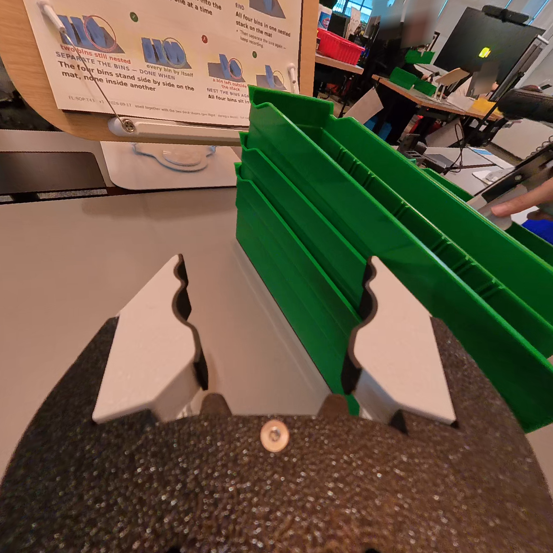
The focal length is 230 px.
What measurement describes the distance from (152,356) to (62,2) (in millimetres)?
313

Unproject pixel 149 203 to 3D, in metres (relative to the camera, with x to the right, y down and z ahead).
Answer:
(-0.178, -0.102, 0.324)

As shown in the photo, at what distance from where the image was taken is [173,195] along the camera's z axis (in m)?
0.35

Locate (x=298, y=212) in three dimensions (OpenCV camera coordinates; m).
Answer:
(0.018, -0.052, 0.189)

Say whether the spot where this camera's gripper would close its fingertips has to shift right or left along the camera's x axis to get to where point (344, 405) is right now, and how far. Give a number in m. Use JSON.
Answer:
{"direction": "right", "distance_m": 0.017}

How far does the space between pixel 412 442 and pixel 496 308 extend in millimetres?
180

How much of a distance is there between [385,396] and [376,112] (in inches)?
147.21

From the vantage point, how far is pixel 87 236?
264 mm

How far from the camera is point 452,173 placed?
862mm

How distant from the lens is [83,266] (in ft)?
0.79

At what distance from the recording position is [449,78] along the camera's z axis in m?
2.62

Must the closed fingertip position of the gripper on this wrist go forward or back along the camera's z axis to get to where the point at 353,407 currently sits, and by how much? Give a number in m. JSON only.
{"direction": "forward", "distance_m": 0.045}

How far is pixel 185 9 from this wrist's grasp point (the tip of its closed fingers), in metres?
0.29

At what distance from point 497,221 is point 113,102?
19.01 inches

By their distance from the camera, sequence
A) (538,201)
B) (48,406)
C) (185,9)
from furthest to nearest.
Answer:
1. (538,201)
2. (185,9)
3. (48,406)

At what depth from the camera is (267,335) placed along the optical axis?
24.9 cm

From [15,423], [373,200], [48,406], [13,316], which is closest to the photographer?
[48,406]

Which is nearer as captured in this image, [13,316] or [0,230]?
[13,316]

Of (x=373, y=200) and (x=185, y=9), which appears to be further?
(x=185, y=9)

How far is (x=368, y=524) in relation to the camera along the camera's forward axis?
0.128ft

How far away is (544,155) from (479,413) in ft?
1.26

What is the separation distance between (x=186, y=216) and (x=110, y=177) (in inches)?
4.81

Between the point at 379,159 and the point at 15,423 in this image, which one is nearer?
the point at 15,423

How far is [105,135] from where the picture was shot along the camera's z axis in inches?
9.48

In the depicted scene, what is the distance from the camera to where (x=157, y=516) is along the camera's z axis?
1.56 inches

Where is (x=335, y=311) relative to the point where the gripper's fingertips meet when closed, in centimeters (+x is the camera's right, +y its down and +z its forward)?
(4.6, 4.2, 2.8)

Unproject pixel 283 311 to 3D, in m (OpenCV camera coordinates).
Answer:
(0.008, 0.039, 0.262)
